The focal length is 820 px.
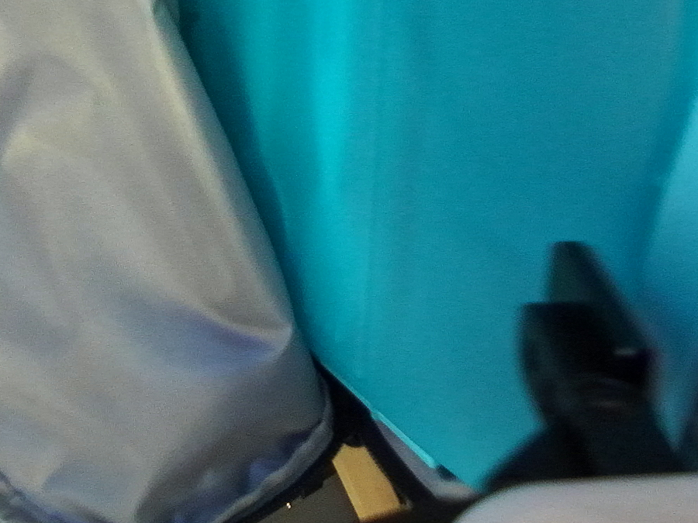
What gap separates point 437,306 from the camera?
233mm

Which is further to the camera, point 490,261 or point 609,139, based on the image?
point 490,261

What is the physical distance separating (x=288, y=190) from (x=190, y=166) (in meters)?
0.036

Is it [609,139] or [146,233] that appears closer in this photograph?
[609,139]

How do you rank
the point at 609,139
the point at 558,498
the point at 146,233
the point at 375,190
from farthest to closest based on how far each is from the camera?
1. the point at 146,233
2. the point at 375,190
3. the point at 609,139
4. the point at 558,498

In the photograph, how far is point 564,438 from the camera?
0.379 feet

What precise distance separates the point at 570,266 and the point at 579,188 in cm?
2.9

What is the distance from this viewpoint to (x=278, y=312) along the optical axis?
0.894 feet

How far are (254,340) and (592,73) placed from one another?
15.2 cm

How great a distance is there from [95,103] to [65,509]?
0.457 feet

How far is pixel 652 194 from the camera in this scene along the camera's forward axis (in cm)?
16.1

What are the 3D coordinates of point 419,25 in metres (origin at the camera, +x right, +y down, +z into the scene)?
(0.017, -0.058, 0.197)

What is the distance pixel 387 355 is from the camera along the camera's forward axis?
26.1 cm

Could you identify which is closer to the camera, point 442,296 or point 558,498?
point 558,498

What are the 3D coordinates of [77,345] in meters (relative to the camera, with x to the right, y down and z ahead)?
(-0.094, 0.029, 0.274)

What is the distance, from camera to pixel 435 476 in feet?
0.873

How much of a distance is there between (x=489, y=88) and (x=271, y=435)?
15.9 cm

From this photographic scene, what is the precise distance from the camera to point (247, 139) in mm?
275

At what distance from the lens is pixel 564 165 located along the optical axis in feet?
0.586

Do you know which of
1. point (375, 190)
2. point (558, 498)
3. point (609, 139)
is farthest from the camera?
point (375, 190)

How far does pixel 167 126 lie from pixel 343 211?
0.060 meters

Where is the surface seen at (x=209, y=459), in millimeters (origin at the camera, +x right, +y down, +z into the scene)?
(-50, 70, 281)

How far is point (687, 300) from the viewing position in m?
0.135
